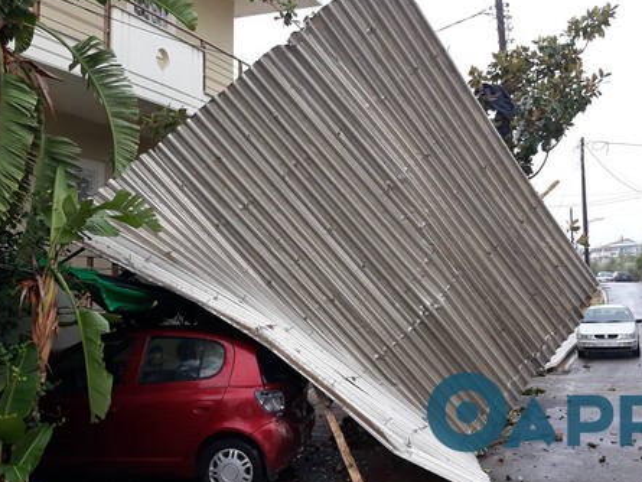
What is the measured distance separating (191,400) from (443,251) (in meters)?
2.80

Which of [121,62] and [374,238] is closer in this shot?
[374,238]

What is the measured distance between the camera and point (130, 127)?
5.93 m

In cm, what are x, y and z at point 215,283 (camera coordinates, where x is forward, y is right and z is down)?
(670, -99, 40)

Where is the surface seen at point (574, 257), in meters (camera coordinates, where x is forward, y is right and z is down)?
(7.34, 2.65, 0.17)

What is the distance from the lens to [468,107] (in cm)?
723

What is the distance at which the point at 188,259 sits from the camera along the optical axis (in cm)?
675

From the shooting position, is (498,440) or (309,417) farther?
(498,440)

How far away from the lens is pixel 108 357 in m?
6.64

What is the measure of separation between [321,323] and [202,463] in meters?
1.65

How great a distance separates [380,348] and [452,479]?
1.54m

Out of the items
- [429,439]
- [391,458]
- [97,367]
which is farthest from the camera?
[391,458]

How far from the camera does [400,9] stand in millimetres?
7138

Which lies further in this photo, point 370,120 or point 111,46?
point 111,46

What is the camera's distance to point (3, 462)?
5168 millimetres

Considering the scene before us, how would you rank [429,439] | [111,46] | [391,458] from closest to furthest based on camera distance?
1. [429,439]
2. [391,458]
3. [111,46]

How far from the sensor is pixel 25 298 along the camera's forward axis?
16.7 ft

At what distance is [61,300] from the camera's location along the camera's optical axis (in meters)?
7.28

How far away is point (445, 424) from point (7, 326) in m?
4.00

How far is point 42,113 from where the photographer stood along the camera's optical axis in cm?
554

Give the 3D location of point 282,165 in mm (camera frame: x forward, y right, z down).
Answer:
(7011, -383, -748)

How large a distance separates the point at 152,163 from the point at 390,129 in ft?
7.88

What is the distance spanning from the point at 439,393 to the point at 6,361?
3896 mm
